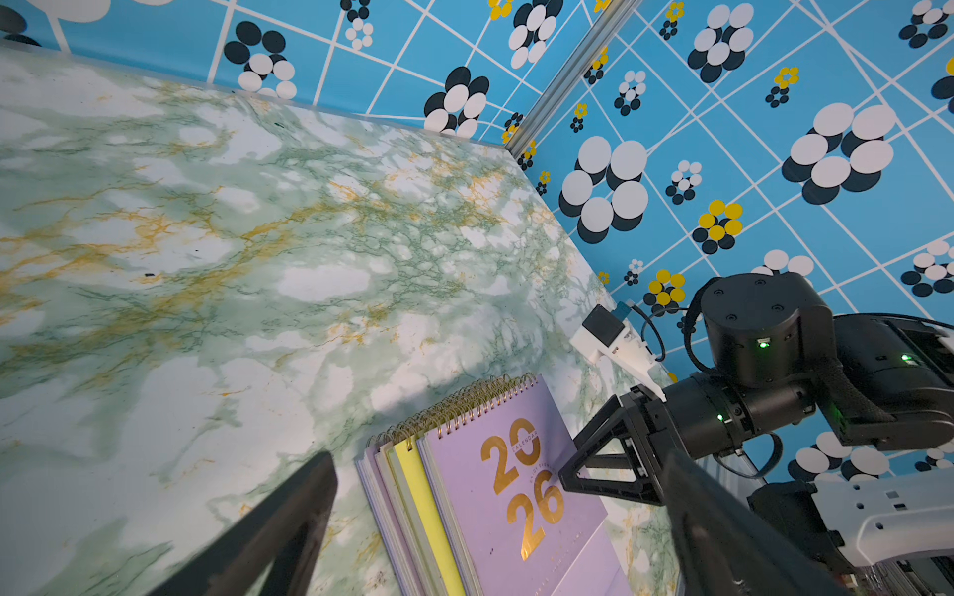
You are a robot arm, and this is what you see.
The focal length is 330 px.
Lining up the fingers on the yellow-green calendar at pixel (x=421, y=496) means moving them 2 in to the left and 6 in down.
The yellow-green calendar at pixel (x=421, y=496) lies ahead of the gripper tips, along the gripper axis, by 3 in.
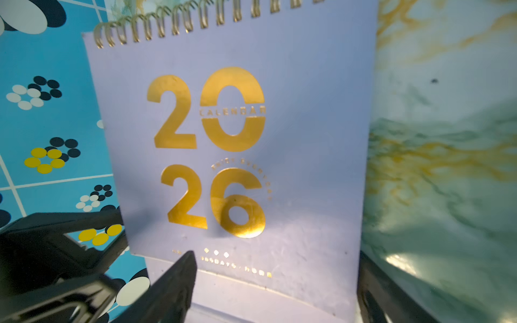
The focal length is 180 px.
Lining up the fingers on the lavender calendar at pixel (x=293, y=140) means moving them 0 in to the right and 2 in up.
